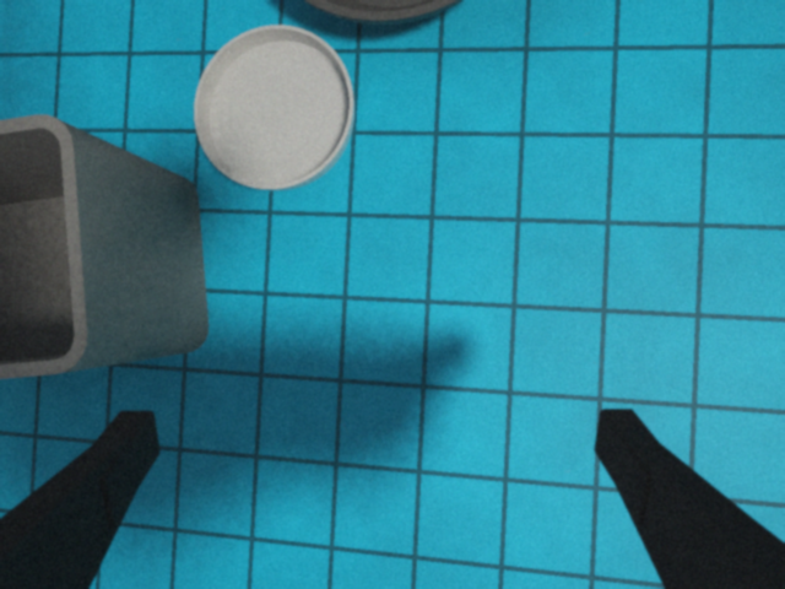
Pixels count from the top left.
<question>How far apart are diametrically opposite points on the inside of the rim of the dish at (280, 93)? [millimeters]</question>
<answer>62 mm</answer>
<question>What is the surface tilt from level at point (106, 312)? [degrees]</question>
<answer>90°</answer>
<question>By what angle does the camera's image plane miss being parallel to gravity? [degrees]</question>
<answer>82°</answer>
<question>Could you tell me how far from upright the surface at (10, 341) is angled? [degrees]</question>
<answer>90°</answer>
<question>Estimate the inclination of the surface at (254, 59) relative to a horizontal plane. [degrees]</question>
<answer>0°</answer>
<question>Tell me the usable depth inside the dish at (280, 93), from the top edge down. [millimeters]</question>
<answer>8 mm</answer>
